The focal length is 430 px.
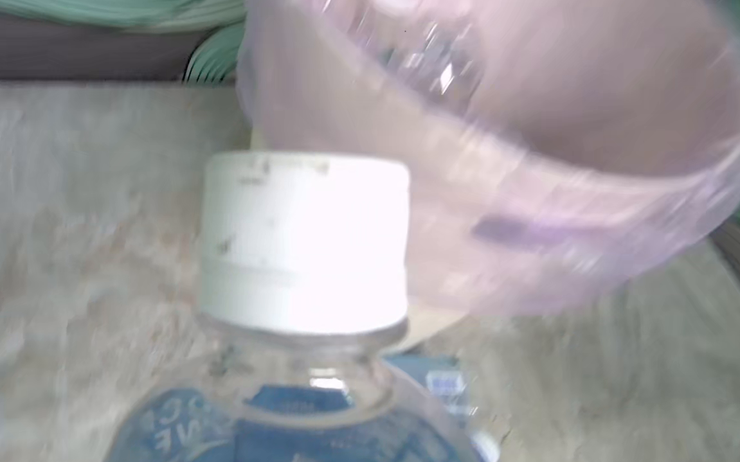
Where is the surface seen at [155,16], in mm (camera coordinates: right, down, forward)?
(-254, -237, 486)

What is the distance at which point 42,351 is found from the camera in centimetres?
32.3

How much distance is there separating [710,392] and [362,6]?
561 millimetres

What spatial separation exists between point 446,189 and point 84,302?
1.141ft

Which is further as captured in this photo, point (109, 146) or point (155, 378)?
point (109, 146)

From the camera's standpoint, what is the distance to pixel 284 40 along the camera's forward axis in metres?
0.19

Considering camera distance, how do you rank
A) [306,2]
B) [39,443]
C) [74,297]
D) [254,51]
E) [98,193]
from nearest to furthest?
[306,2] → [254,51] → [39,443] → [74,297] → [98,193]

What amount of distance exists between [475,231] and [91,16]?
0.49 metres

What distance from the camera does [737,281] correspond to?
27.51 inches

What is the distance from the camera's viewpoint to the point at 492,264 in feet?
0.71

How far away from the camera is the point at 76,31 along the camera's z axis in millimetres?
457

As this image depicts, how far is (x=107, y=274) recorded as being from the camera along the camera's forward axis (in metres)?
0.38

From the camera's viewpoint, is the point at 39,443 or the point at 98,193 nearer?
the point at 39,443

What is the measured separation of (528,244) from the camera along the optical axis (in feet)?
0.67

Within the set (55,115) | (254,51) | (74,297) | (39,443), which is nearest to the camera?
(254,51)

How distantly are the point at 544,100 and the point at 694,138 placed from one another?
0.444ft

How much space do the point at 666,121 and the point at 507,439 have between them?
0.29m

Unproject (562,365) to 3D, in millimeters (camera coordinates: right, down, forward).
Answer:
(204, 141, 518)

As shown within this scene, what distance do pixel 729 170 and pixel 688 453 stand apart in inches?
16.89

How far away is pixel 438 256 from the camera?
0.706 ft

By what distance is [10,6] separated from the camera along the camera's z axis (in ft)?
1.34

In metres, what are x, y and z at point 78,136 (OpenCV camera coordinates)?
(-0.328, -0.100, 0.439)
